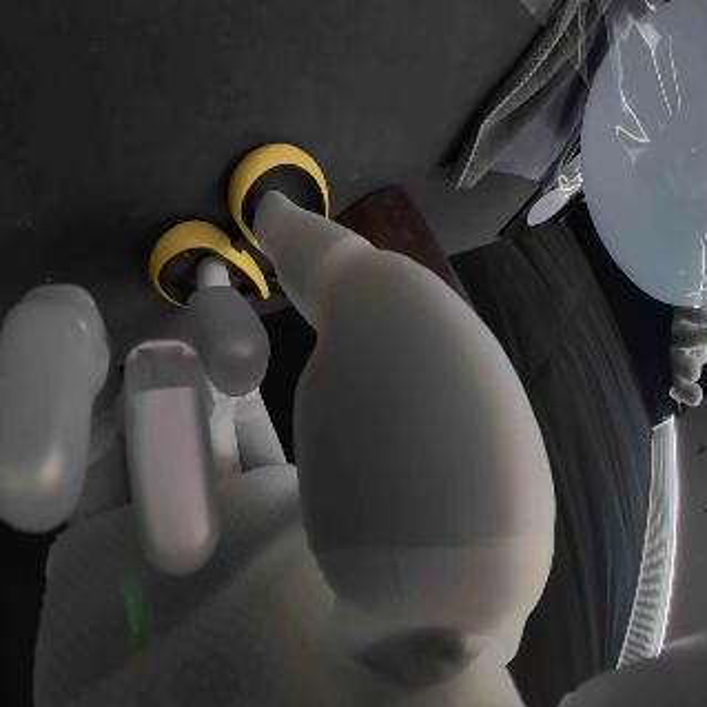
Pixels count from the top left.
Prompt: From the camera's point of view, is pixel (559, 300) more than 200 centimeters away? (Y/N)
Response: N

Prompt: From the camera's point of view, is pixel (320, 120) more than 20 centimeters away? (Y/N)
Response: N

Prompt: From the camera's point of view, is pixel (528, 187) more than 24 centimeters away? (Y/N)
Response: Y

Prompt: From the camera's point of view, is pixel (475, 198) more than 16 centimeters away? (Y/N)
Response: Y

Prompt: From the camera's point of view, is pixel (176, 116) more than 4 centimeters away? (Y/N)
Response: Y

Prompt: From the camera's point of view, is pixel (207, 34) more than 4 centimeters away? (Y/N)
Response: Y

